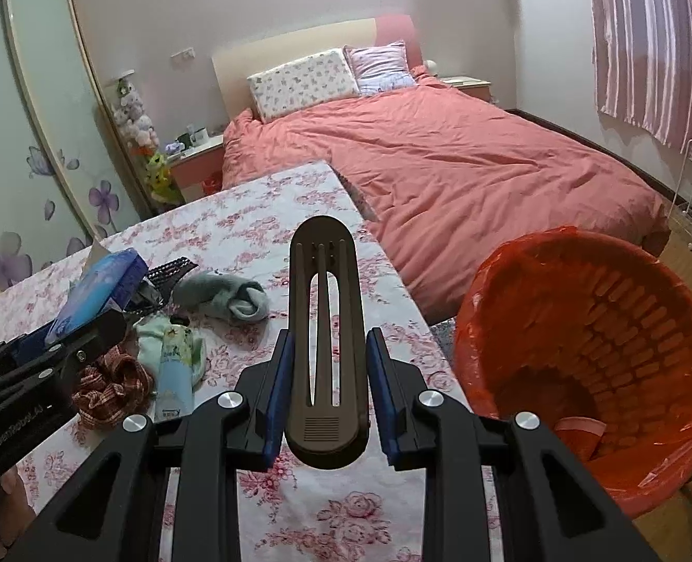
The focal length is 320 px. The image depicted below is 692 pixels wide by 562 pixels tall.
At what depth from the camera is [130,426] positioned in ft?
0.199

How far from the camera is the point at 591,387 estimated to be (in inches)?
13.31

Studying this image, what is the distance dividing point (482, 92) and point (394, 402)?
101.69 inches

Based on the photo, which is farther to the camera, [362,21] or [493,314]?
[362,21]

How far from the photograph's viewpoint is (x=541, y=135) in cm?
105.0

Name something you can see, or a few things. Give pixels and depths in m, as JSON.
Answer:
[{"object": "orange-lined trash basket", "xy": [588, 337], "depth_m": 0.326}, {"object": "grey sock", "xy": [223, 296], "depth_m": 0.253}, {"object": "bed", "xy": [463, 164], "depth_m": 0.957}, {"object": "pale green tube", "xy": [174, 379], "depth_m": 0.204}, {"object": "checked cloth", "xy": [110, 389], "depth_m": 0.193}, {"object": "table", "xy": [249, 228], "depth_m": 0.378}]

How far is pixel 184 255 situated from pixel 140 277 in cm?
21.9

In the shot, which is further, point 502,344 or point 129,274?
point 502,344

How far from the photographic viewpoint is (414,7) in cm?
174.6

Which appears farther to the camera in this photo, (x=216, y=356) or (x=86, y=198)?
(x=86, y=198)

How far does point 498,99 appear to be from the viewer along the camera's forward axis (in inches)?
94.33

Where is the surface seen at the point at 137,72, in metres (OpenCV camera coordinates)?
(-1.453, -1.434, 1.534)

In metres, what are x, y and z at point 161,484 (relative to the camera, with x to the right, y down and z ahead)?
(-0.046, 0.053, 0.060)

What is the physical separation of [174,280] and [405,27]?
2.459 meters

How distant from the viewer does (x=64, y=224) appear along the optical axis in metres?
1.149

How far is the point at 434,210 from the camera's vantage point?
78.6 centimetres

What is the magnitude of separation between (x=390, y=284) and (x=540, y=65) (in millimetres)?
2994

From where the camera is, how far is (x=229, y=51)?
1.635 m
